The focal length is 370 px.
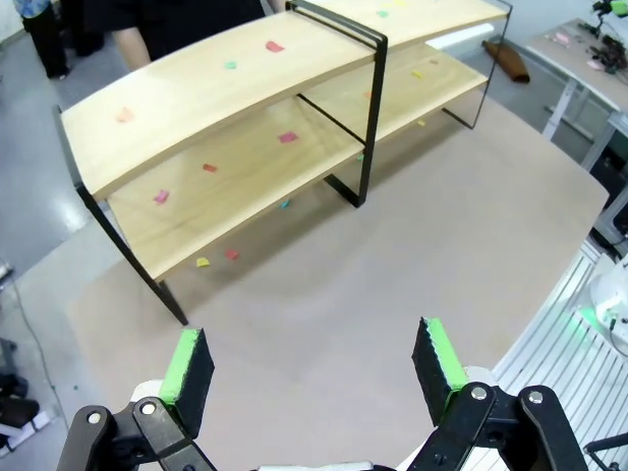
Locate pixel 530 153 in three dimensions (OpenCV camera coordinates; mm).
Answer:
(566, -216, 833)

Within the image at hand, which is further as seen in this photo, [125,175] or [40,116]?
[40,116]

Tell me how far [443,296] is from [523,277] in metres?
0.185

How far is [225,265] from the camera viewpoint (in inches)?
26.10

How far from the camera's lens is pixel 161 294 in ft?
1.587

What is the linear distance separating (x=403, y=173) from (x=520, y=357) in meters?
0.486

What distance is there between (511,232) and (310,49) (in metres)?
0.544

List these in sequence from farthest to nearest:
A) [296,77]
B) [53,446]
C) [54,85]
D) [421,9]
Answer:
[54,85] → [53,446] → [421,9] → [296,77]

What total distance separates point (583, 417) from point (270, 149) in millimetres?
874

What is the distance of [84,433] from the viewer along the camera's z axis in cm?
7.3

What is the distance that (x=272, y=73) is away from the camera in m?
0.416

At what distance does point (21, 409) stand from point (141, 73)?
1.544 metres

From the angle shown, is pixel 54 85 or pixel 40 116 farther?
pixel 54 85

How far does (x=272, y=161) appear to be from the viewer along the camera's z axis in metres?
0.582

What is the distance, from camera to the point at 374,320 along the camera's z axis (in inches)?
23.74

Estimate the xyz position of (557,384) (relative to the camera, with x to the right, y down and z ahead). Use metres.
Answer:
(0.542, 0.328, 0.647)

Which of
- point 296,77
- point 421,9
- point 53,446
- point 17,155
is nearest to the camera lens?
point 296,77

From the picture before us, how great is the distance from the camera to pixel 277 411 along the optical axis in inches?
20.48

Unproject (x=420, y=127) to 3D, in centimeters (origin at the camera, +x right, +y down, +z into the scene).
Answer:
(26.7, -27.0, 87.2)

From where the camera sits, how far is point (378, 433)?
0.499 meters

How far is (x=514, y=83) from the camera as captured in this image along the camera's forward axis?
98.69 inches

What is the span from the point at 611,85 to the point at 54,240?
9.909 ft
